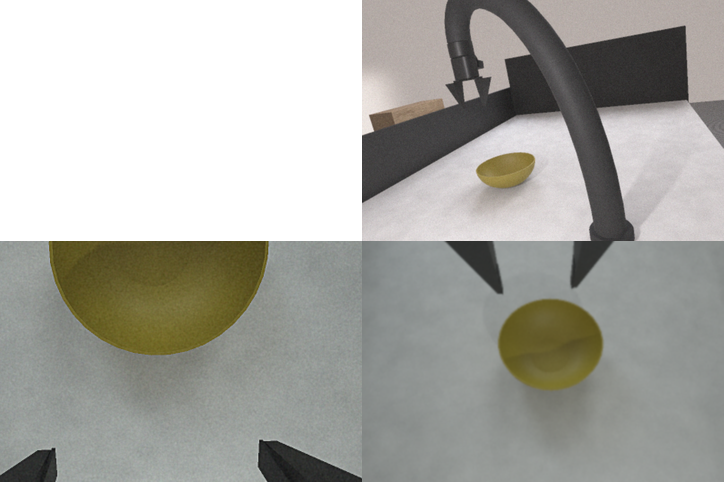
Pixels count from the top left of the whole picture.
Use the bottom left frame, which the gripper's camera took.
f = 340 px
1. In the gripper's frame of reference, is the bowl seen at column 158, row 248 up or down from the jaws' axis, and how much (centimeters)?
7.1 centimetres up
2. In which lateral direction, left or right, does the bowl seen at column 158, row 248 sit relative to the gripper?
right
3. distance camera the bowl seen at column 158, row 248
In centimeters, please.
36.9 centimetres
